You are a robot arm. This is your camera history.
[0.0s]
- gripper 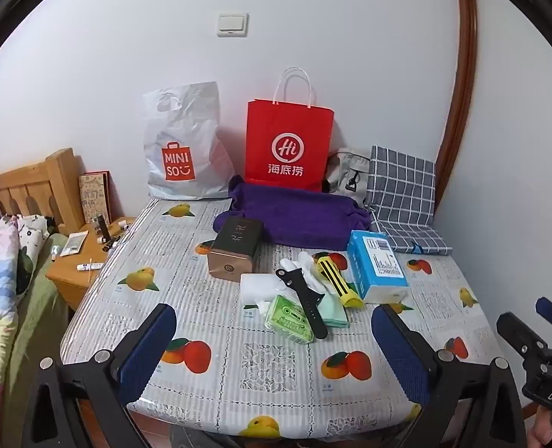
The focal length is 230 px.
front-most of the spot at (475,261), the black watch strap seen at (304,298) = The black watch strap seen at (304,298)
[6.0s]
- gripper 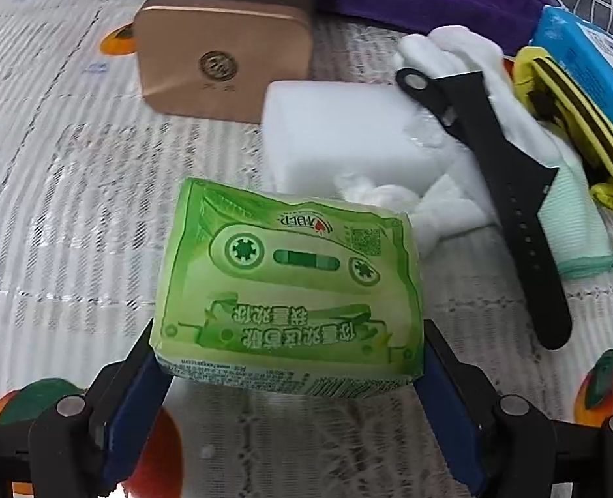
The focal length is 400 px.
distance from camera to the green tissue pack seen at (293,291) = 10.0 cm
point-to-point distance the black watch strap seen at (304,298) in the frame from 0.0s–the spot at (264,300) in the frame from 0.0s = 6.5 cm
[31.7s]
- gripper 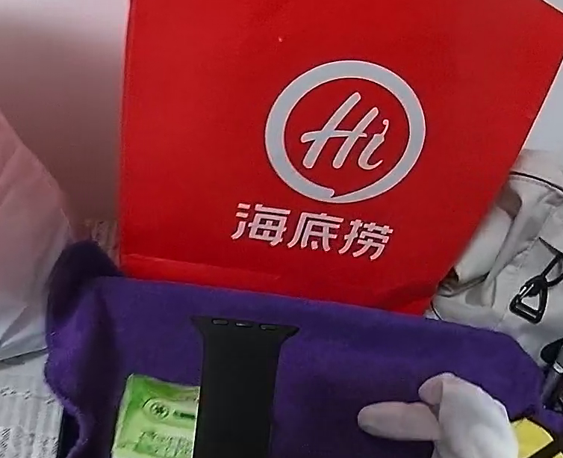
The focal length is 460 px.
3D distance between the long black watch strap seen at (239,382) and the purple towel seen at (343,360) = 20.0 cm
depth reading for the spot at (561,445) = 25.8 cm
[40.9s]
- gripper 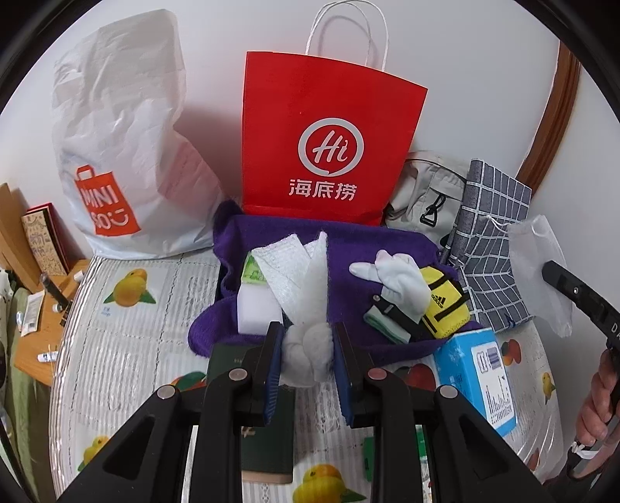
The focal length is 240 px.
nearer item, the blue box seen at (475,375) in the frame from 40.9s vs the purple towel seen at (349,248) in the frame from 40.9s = The blue box
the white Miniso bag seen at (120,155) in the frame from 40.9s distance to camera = 15.8 cm
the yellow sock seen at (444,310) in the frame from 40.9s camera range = 29.0 cm
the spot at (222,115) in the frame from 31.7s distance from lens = 22.5 cm
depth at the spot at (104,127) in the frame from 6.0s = 18.0 cm
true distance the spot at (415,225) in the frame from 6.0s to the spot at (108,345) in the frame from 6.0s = 12.5 cm
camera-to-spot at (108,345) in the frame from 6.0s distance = 13.0 cm
